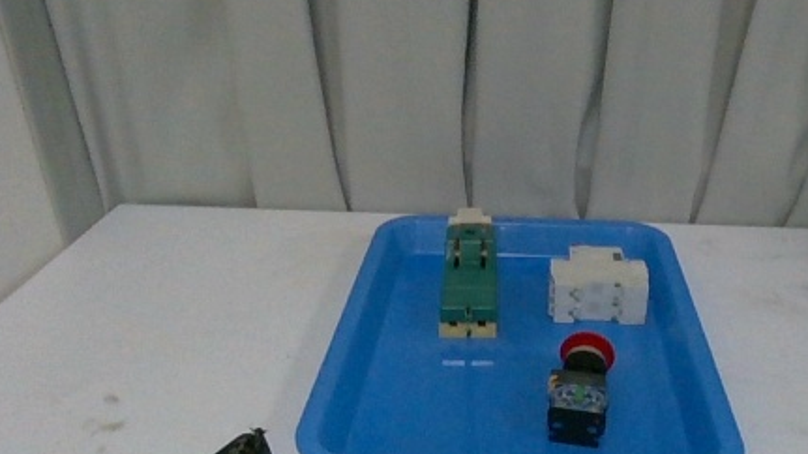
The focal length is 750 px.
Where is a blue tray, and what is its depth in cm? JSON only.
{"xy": [411, 404], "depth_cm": 50.6}
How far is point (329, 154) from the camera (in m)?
0.71
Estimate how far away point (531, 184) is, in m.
0.72
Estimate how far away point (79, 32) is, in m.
0.66
